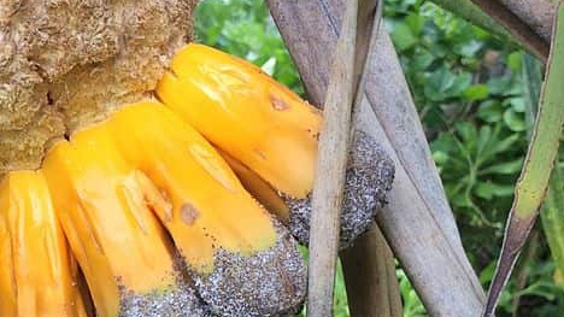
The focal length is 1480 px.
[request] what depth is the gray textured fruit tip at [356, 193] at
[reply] The gray textured fruit tip at [356, 193] sits about 35.8 centimeters away.
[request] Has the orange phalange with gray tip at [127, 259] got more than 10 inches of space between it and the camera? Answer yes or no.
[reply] Yes.
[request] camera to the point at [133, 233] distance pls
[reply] Somewhere near 36.8 centimeters.
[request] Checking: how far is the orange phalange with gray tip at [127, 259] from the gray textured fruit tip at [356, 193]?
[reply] Around 5.8 centimeters, point to point.
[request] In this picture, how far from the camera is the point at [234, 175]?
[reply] 37.3 centimeters or so.
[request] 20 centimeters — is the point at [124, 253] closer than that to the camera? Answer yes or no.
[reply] No.
